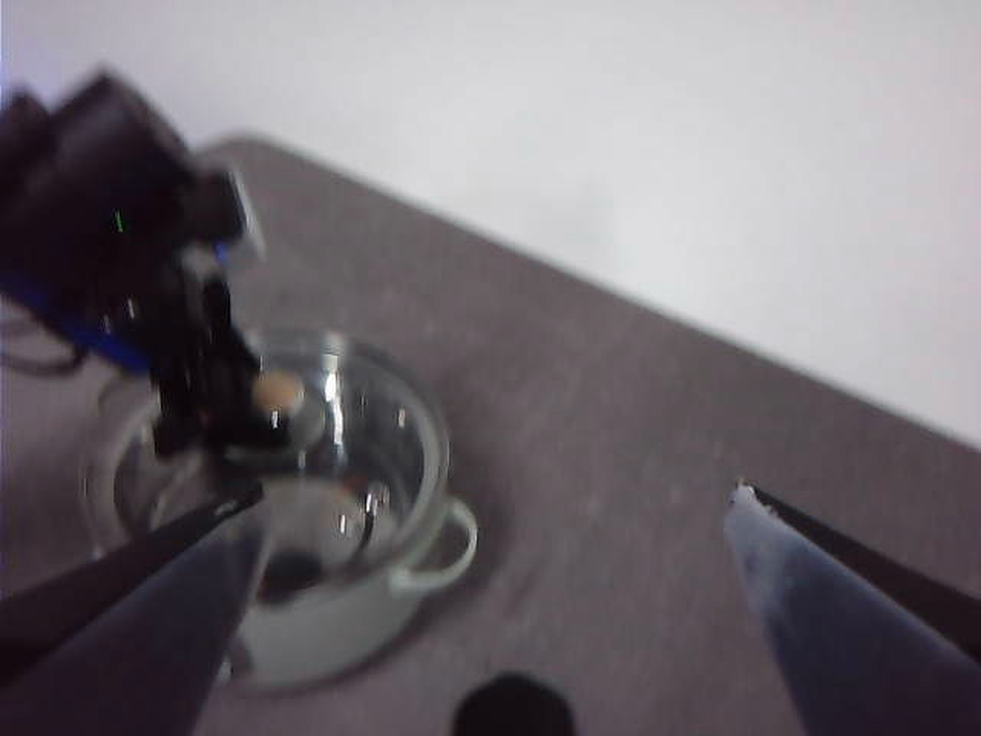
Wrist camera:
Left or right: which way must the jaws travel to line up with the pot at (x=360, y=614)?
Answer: That's left.
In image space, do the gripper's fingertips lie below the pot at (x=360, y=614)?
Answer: No.
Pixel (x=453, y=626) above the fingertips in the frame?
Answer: No.
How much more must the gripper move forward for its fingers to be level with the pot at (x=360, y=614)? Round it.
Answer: The pot at (x=360, y=614) is 0.24 metres ahead.
